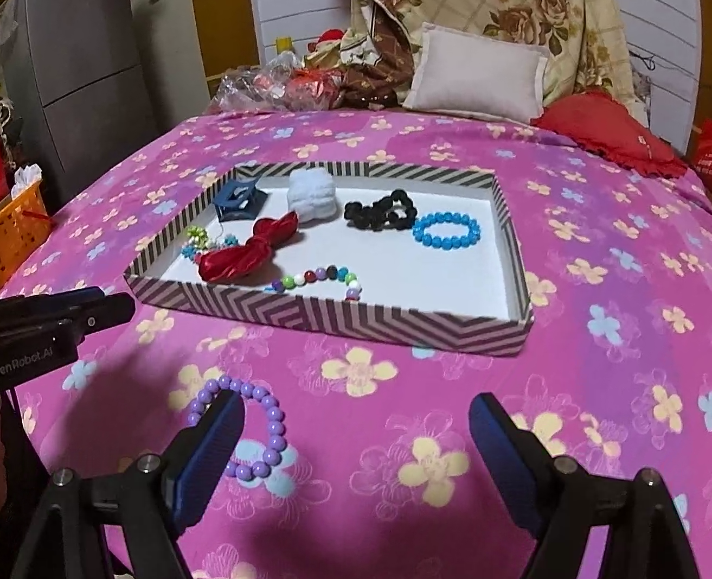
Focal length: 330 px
Prompt: The point at (529, 253) or the point at (279, 577): which one is farther away from the camera? Format: JSON
Response: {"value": "point at (529, 253)"}

Prompt: The point at (482, 337) or the point at (441, 440): which one is farther away from the camera? Format: JSON
Response: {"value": "point at (482, 337)"}

Prompt: The point at (356, 247) or the point at (254, 144): which one is farther away from the camera? Format: JSON
Response: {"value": "point at (254, 144)"}

Prompt: Does the point at (517, 316) sit beyond the 0.1 meters mark from the camera? Format: JSON
Response: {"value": true}

Prompt: Estimate, in the real 3D scene, the distance from the point at (254, 144) to the point at (279, 577). I need it in metres. Format: JSON
Response: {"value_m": 0.679}

Prompt: How long would a straight line from the point at (356, 247) to the point at (529, 253) be (metres)? Format: JSON
Response: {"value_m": 0.166}

